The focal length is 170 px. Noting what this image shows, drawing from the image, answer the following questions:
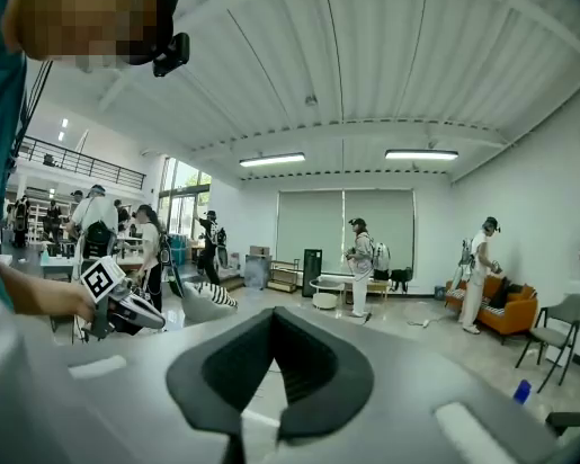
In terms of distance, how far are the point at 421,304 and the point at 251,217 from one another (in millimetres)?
4705

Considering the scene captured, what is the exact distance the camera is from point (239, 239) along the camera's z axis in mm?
4873

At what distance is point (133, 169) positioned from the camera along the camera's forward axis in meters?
5.588

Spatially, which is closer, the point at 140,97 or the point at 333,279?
the point at 140,97

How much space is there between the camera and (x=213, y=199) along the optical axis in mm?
5195

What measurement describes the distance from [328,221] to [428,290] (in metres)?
3.003

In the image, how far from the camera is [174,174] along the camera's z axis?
6.086 m

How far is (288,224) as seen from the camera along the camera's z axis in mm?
4605

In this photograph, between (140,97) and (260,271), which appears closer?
(140,97)

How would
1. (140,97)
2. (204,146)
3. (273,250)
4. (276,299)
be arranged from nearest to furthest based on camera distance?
1. (140,97)
2. (204,146)
3. (276,299)
4. (273,250)

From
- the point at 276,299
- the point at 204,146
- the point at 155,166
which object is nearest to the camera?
the point at 204,146

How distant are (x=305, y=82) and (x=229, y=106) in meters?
1.048

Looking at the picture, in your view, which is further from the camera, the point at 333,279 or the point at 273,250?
the point at 273,250

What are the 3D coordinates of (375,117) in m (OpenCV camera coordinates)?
(1.216, -1.559, 1.970)

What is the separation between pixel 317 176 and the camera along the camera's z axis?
14.251ft

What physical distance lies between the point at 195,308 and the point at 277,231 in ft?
9.850

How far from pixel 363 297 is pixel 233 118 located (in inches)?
136.82

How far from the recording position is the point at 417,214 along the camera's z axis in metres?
3.629

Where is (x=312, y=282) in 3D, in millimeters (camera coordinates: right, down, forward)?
(468, 1028, 3440)

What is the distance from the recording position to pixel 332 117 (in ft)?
6.875

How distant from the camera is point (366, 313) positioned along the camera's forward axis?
2799 millimetres

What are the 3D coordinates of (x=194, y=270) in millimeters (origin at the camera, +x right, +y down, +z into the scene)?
(-2424, 1019, 3919)

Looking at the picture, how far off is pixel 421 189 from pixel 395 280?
228.0 cm
